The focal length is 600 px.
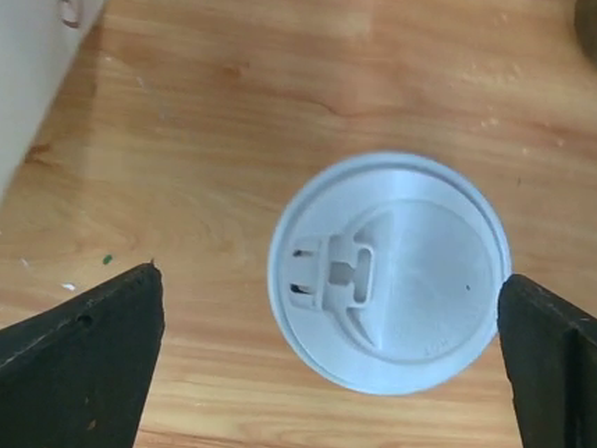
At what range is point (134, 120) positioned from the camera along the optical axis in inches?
12.43

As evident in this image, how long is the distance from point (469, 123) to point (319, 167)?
0.082m

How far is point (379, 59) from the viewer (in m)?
0.304

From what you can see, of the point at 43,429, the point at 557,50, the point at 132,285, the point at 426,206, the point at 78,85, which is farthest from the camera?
the point at 78,85

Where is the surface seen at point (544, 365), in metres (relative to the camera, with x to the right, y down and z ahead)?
(0.045, 0.026, 0.107)

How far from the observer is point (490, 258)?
0.205 meters

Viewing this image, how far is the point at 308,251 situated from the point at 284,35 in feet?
0.474

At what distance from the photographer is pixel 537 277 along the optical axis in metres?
0.306

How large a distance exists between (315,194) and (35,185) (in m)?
0.179

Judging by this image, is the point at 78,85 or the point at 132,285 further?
the point at 78,85

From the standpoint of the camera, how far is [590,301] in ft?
1.000

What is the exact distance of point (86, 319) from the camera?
0.365 ft

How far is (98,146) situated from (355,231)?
170mm

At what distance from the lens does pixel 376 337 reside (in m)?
0.210

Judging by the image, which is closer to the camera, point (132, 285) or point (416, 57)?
point (132, 285)

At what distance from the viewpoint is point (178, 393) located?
0.326m

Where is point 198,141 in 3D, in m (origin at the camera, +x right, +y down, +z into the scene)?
(-0.051, -0.043, 0.314)

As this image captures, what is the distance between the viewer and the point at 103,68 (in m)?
0.315

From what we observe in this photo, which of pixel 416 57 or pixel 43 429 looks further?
pixel 416 57

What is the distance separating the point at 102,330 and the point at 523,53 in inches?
10.28

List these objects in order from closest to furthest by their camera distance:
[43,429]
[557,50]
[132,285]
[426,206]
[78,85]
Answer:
1. [43,429]
2. [132,285]
3. [426,206]
4. [557,50]
5. [78,85]

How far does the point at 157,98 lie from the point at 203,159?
0.129 ft

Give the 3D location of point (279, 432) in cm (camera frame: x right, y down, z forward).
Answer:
(-1.0, 11.1, 32.3)
